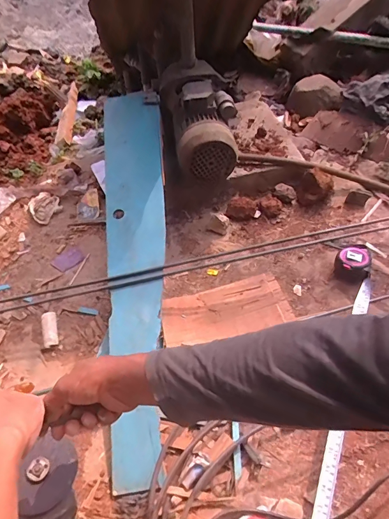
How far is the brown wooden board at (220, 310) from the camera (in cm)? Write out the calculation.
Edges: (161, 327), (285, 296)
Actual size ≈ 26.0 cm
Apparent size = √((285 − 161)² + (327 − 296)²) = 128 px
Focal length ≈ 360 px
Distance = focal length × actual size / apparent size = 360 × 26.0 / 128 = 73.1 cm
